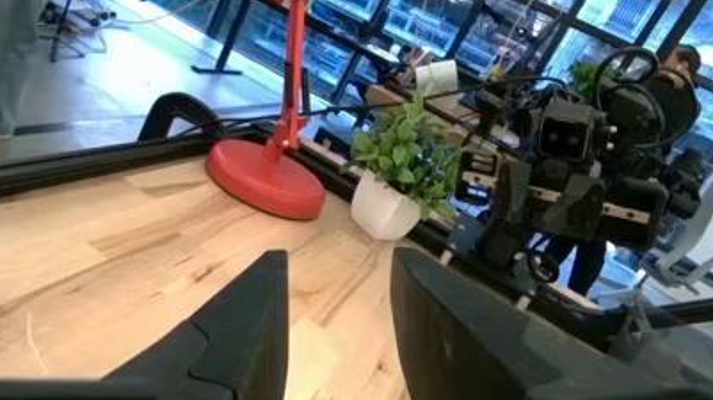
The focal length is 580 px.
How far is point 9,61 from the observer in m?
2.010

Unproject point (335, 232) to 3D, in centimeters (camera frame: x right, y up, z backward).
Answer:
(-2.7, -3.6, -67.5)

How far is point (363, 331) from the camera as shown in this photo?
0.504m

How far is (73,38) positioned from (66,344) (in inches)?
166.33

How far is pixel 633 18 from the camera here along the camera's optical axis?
4.389 m

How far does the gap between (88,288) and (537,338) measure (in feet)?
1.187

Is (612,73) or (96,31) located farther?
(96,31)

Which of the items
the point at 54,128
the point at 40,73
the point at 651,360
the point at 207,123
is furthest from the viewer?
the point at 40,73

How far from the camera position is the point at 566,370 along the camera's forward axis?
65mm

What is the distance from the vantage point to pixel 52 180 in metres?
0.458

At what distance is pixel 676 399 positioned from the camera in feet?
0.141

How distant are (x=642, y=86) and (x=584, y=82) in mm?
66

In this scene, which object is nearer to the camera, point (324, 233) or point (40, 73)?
point (324, 233)

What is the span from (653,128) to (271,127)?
485 millimetres

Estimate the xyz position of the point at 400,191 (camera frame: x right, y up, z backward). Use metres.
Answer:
(0.049, 0.011, -0.684)

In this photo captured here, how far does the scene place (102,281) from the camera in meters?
0.385

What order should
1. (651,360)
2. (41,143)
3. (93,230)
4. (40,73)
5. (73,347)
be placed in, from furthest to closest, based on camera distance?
1. (40,73)
2. (41,143)
3. (651,360)
4. (93,230)
5. (73,347)

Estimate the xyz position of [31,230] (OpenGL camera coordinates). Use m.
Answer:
(-0.236, -0.022, -0.394)

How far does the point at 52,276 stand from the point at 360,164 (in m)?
0.413

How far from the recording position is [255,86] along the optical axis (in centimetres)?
495.8

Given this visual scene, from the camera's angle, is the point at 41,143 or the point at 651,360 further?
the point at 41,143

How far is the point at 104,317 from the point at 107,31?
4.731 meters

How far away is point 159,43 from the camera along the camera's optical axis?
15.436ft
